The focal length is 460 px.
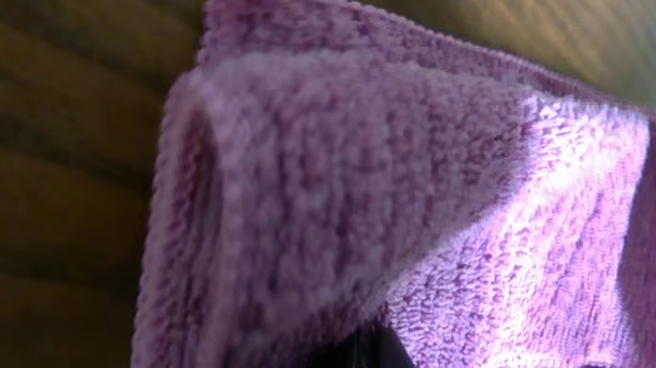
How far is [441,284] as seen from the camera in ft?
0.32

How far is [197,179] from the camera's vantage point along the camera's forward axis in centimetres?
6.8

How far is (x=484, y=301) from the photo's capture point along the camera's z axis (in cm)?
10.9

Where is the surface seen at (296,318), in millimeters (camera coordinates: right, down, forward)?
(-5, 22, 76)

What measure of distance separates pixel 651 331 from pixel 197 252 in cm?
14.3

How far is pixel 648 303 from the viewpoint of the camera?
5.37 inches

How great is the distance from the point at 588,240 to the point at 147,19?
12.4cm

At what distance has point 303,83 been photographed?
0.07 meters

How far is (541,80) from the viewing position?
110 mm

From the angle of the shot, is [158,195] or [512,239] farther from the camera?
[512,239]

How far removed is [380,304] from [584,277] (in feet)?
0.26

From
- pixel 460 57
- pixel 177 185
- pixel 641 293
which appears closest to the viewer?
pixel 177 185

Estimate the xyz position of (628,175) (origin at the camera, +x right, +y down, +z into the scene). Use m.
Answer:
(0.088, -0.003, 0.129)

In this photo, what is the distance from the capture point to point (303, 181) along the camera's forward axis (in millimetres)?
71

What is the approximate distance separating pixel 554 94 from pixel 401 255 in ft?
0.20

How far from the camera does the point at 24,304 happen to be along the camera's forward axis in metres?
0.06

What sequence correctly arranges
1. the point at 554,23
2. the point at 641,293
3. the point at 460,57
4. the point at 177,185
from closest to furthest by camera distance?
the point at 177,185 → the point at 460,57 → the point at 554,23 → the point at 641,293

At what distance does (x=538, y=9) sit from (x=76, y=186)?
0.353ft

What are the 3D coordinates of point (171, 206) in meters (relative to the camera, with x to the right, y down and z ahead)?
(-0.022, 0.003, 0.067)

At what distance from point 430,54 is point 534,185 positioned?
40 mm

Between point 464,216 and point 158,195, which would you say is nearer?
point 158,195

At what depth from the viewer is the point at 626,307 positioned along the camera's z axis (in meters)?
0.14

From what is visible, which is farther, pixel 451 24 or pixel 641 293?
pixel 641 293
